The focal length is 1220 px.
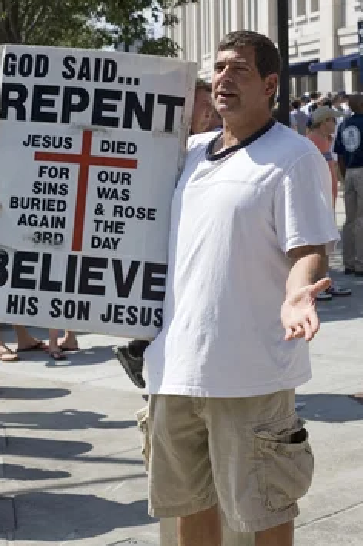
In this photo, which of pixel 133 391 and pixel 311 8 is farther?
pixel 311 8

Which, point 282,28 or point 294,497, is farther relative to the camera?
point 282,28

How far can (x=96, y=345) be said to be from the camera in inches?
414

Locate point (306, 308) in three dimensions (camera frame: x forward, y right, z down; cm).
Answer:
(358, 37, 10)

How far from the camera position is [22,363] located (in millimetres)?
9771

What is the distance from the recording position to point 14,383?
8991mm

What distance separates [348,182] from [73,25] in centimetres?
497

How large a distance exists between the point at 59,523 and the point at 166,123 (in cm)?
227

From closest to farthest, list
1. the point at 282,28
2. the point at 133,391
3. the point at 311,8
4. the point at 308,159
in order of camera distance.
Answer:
the point at 308,159 → the point at 133,391 → the point at 282,28 → the point at 311,8

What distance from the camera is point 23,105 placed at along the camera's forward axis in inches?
178

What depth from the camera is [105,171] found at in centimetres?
447

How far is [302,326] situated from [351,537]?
2115 millimetres

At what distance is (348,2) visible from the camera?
49.1 metres

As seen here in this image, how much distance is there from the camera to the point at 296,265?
3.78 meters

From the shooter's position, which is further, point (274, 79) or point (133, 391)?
point (133, 391)

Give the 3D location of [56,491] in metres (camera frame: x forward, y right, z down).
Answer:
(6.31, -0.64, 1.12)

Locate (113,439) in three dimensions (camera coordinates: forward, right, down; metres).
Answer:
(7.30, -0.41, 0.99)

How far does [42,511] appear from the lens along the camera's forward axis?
19.6 ft

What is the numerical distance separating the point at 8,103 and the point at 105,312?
871mm

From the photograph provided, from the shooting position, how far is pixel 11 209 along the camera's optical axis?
4526 millimetres

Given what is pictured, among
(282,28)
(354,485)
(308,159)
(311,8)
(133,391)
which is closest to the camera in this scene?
(308,159)

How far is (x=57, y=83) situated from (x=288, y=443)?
62.2 inches

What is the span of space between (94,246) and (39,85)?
64cm
